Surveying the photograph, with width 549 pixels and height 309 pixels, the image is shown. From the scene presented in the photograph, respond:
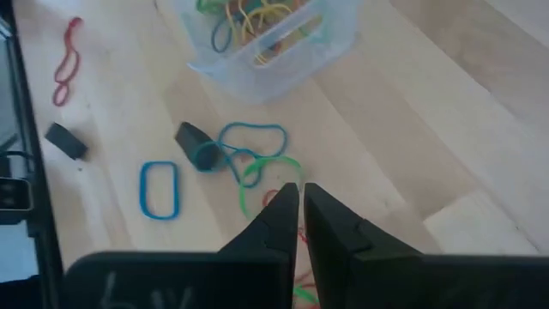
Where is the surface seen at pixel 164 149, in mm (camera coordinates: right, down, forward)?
(-110, -5, 284)

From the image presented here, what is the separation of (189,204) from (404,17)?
0.251 meters

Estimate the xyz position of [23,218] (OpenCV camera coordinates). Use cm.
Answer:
(-28.0, 7.2, 31.0)

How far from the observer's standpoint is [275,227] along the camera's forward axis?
0.068m

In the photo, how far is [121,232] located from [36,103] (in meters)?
0.255

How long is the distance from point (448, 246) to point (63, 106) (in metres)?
0.446

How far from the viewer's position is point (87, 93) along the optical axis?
0.350 m

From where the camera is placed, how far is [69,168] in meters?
0.327

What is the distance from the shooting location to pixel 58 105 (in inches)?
14.36

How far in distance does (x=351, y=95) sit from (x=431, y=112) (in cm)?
6.1

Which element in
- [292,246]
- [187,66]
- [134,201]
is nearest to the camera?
[292,246]

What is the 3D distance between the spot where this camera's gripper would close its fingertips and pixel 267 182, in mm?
130

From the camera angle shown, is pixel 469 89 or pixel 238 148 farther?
pixel 238 148

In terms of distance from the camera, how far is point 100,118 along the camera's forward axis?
330mm

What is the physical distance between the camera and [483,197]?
7.22 inches

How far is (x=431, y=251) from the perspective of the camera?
0.610 feet

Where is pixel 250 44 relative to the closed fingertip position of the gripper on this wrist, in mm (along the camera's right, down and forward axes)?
(-24, -89, 69)

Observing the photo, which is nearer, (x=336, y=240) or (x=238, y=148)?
(x=336, y=240)

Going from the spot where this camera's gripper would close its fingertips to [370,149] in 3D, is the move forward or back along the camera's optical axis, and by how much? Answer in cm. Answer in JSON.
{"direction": "forward", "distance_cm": 10.7}

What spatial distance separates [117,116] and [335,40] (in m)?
0.255

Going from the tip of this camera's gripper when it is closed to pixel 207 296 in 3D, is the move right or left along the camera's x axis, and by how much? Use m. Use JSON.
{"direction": "left", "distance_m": 0.019}

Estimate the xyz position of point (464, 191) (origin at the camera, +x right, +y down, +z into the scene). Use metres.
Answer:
(0.132, 0.026, 0.188)

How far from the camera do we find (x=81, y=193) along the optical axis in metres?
0.309

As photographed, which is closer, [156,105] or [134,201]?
[134,201]

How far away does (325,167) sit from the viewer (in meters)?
0.224

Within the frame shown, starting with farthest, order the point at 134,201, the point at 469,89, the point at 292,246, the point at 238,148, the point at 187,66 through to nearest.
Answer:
the point at 187,66 > the point at 134,201 > the point at 238,148 > the point at 469,89 > the point at 292,246

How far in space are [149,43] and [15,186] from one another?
22.4 centimetres
